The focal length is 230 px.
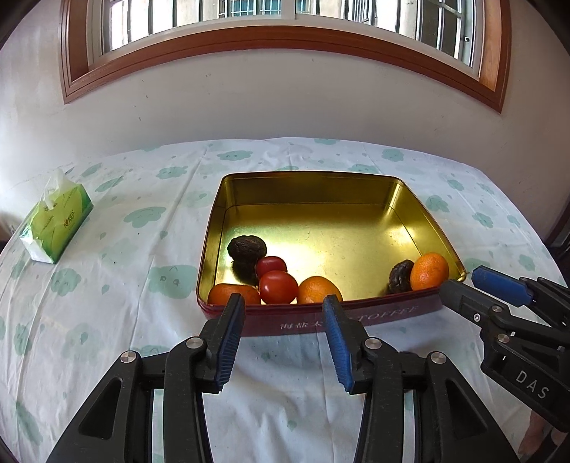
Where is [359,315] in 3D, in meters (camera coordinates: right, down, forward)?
(0.058, 0.064, 0.160)

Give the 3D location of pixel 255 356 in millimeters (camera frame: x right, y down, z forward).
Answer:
(-24, 99, 160)

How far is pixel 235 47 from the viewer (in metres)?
0.42

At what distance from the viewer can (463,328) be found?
169 mm

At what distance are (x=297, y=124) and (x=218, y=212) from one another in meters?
0.45

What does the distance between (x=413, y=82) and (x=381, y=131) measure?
193 millimetres

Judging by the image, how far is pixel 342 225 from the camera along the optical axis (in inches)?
10.98

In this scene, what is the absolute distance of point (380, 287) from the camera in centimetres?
21.2

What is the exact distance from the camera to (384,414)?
0.04 metres

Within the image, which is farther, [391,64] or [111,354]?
[391,64]

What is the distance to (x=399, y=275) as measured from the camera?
19.4cm

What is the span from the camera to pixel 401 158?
455 millimetres

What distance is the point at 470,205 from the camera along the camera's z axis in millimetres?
345

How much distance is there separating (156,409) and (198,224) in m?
0.22

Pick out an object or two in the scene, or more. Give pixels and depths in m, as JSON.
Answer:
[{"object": "smooth red tomatoes", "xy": [278, 286], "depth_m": 0.170}, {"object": "square gold-lined metal tin", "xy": [320, 190], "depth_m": 0.293}, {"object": "matt cloud-printed cloth tablecloth", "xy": [96, 286], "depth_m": 0.191}]

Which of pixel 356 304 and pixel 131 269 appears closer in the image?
pixel 356 304

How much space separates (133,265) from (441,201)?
48.6 cm
